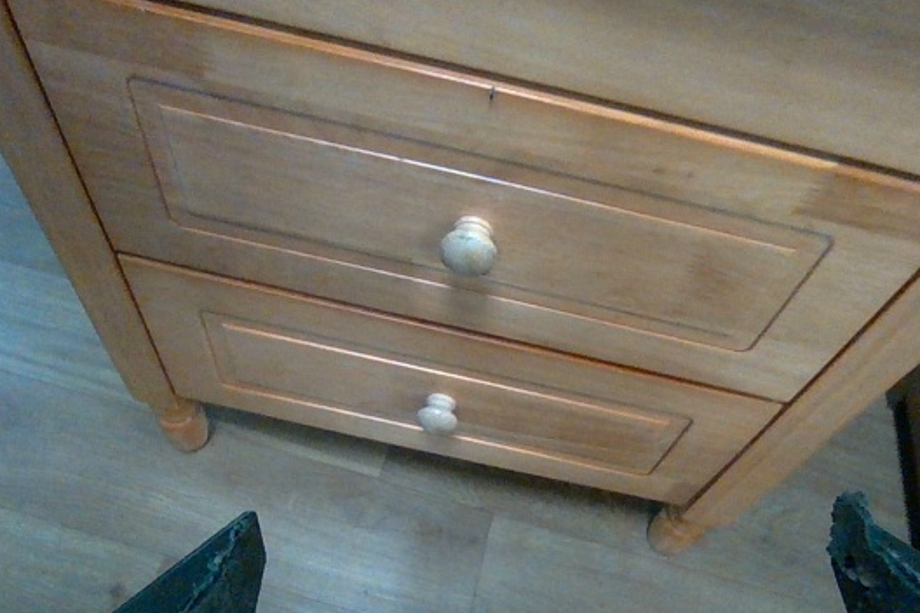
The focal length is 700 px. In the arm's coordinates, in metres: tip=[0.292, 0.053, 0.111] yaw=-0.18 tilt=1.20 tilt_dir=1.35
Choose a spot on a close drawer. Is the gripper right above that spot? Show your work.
Close drawer: pixel (295, 357)
Spot straight below the gripper: below the picture
Gap right in the picture ≈ -0.091 m
Gap up in the picture ≈ 0.226 m
Picture right, in the arm's axes = (cos(yaw), sin(yaw)) = (cos(-0.18), sin(-0.18)) = (0.984, -0.179)
Picture up, in the arm's axes = (-sin(yaw), cos(yaw)) = (0.179, 0.984)
Move = gap right × picture right + gap up × picture up = -0.091 × (0.984, -0.179) + 0.226 × (0.179, 0.984) = (-0.049, 0.239) m
Goal = tip + move = (0.292, 0.053) + (-0.049, 0.239) = (0.243, 0.292) m
Length of the move = √((-0.049)² + 0.239²) = 0.244 m
Lined up (within 0.02 m)? 0.244 ≥ 0.02, so no
